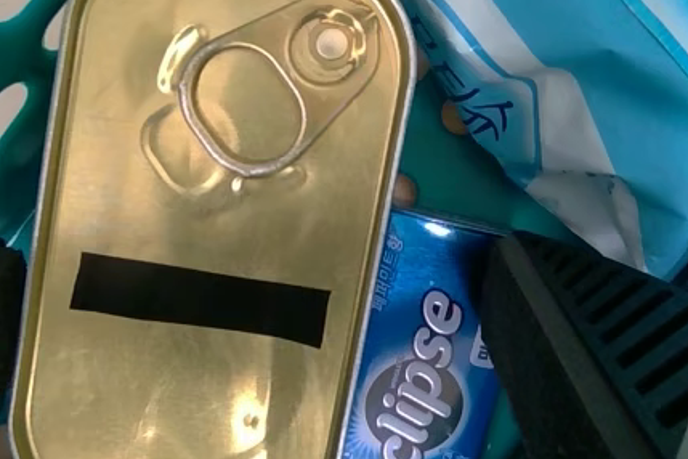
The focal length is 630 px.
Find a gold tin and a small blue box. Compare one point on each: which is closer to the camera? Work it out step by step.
Gold tin: pixel (210, 247), depth ≈ 10.4 cm
Small blue box: pixel (409, 403), depth ≈ 13.4 cm
Depths: 10.4 < 13.4
Answer: gold tin
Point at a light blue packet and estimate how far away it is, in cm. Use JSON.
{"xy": [605, 34], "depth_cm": 11.2}
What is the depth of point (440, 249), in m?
0.131
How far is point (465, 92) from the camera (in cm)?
12.9
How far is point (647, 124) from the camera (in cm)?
11.4
